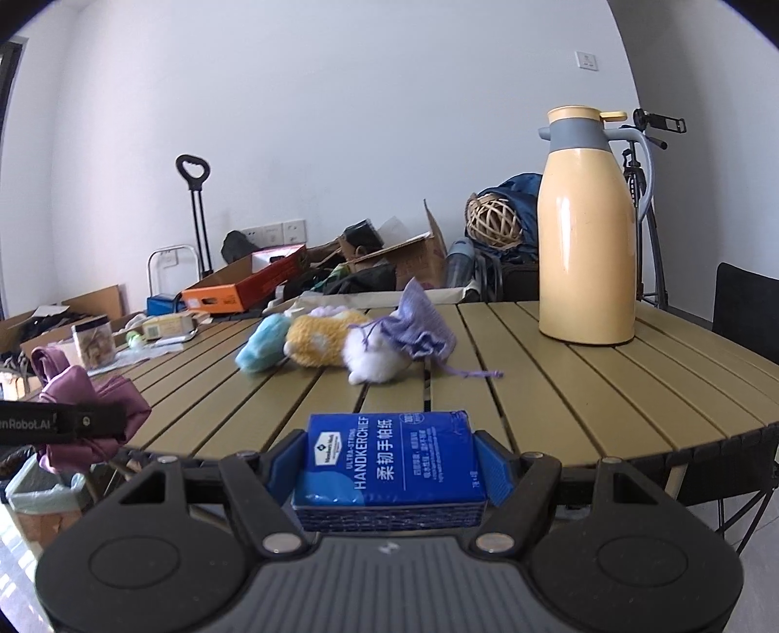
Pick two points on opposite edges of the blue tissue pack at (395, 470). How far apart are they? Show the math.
Physical size ≈ 6.0 cm
Opposite edges: (299, 473), (478, 469)
Size in pixels = √((478 - 299)² + (473 - 469)²) = 179 px
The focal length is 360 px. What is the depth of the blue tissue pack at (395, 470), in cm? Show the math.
Depth = focal length · physical size / size in pixels = 360 · 6.0 / 179 = 12.1 cm
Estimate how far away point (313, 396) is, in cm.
34.2
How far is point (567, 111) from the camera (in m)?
0.352
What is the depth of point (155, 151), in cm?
118.7
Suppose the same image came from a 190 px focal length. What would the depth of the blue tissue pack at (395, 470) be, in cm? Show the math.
Depth = focal length · physical size / size in pixels = 190 · 6.0 / 179 = 6.4 cm
